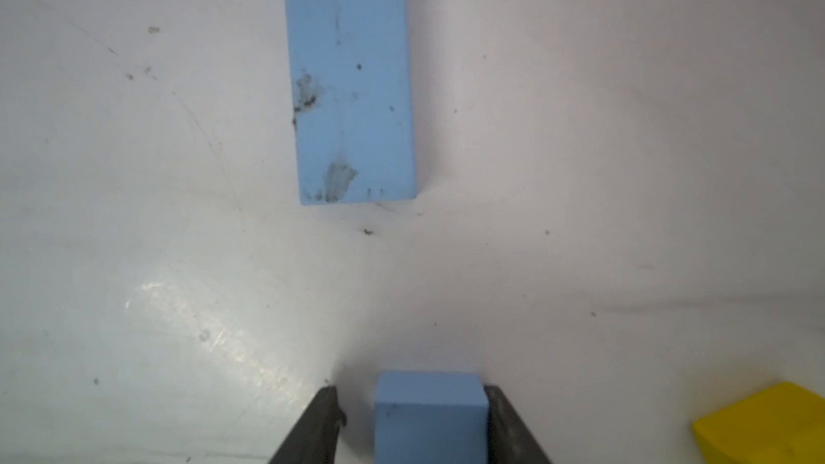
### How far is the blue block at x=346, y=15 beyond where the jaws currently end, along the gripper axis?
A) 15.5 cm B) 4.9 cm C) 8.7 cm D) 2.8 cm
D)

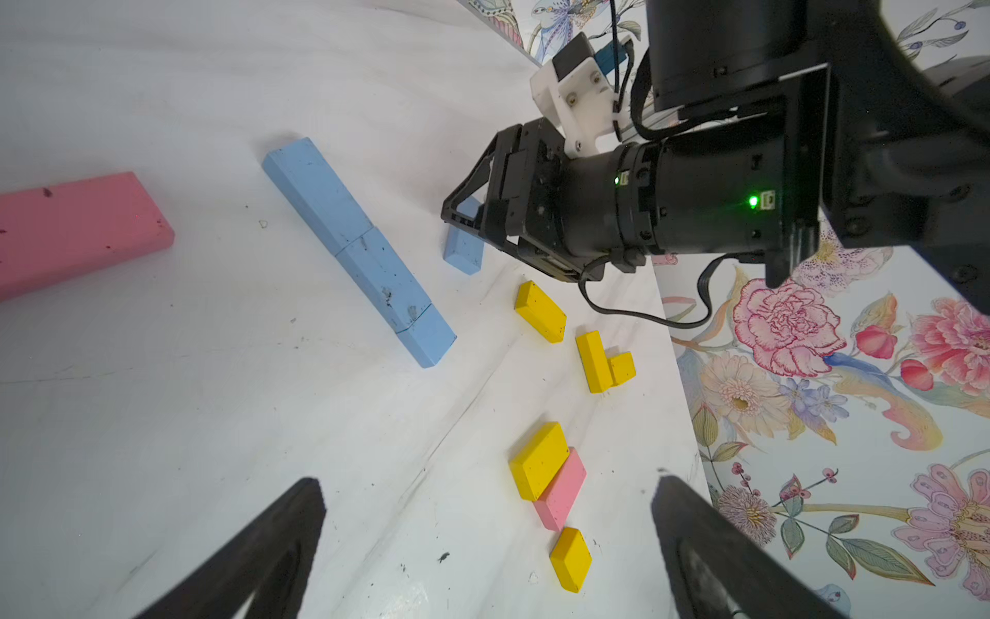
### How far is the light blue block at x=304, y=177 beyond where the jaws currently end, along the gripper axis?
A) 14.5 cm B) 31.3 cm C) 6.7 cm
A)

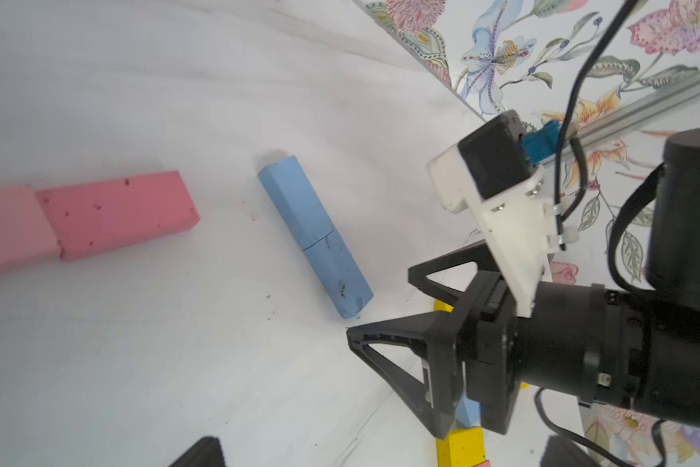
### How far is the yellow block at x=460, y=452 beyond where the jaws currently end, along the gripper axis?
A) 29.5 cm B) 6.8 cm C) 3.2 cm D) 14.1 cm
D)

